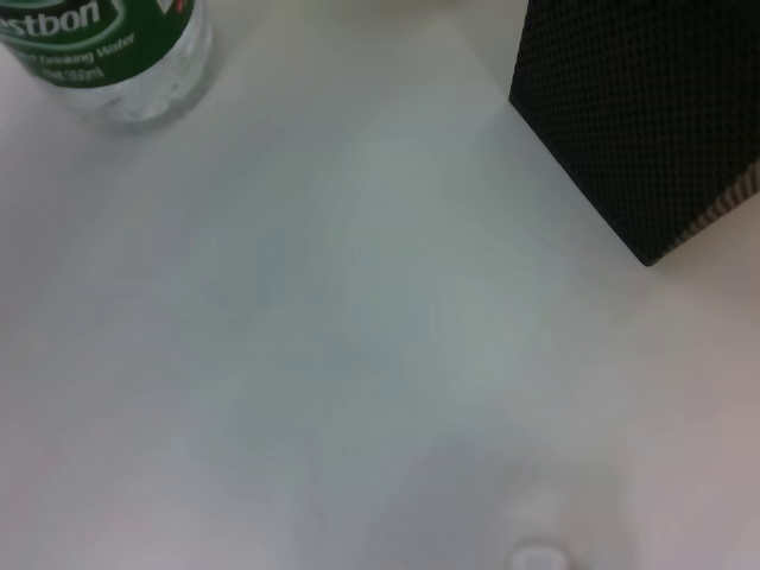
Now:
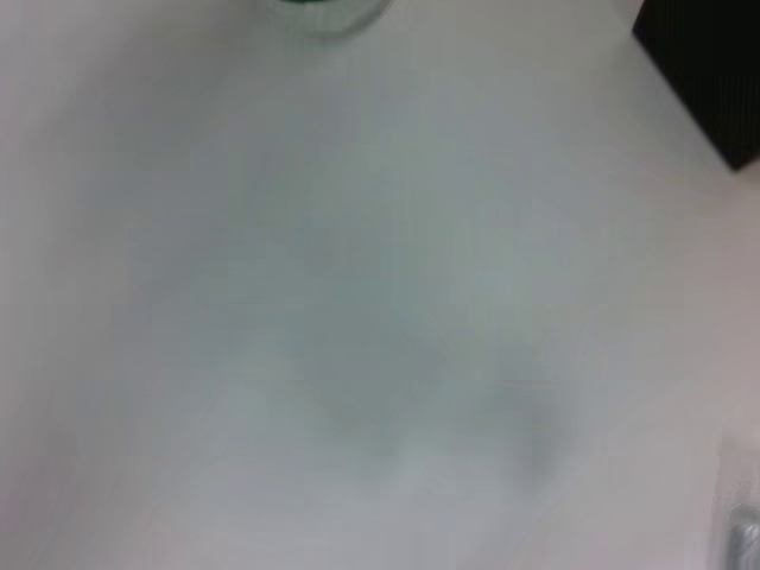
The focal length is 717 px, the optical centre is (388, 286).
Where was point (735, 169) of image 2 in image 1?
[648, 261]
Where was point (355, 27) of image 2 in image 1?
[177, 111]
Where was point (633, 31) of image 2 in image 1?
[510, 101]
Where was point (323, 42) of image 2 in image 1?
[139, 130]
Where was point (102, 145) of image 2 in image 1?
out of view
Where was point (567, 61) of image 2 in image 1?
[436, 137]
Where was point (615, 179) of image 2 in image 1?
[505, 278]
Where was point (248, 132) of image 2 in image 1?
[46, 248]
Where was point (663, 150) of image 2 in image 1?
[559, 237]
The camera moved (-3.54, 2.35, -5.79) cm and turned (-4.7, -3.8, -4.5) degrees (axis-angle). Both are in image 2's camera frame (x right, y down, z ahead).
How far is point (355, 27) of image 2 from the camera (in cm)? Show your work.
Match in image 1: (177, 111)
Lens distortion: small
Corrected for the turn = (177, 111) rotated by (4.7, 3.8, 4.5) degrees = (240, 36)
Parallax in x = 240 - 355 = -115 px
Pixels from centre = 240 - 388 = -148 px
Depth = (focal length * move right - pixels from centre * move ahead) / parallax = (717 * (-3.54) - (-148) * (-5.79)) / (-115) = (-2538.18 - 856.92) / (-115) = -3395.1 / (-115) = 29.5 cm
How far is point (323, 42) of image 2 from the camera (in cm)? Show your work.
Match in image 1: (139, 130)
Lens distortion: small
Corrected for the turn = (139, 130) rotated by (4.7, 3.8, 4.5) degrees = (201, 54)
Parallax in x = 201 - 323 = -122 px
Pixels from centre = 201 - 388 = -187 px
Depth = (focal length * move right - pixels from centre * move ahead) / parallax = (717 * (-3.54) - (-187) * (-5.79)) / (-122) = (-2538.18 - 1082.73) / (-122) = -3620.91 / (-122) = 29.7 cm
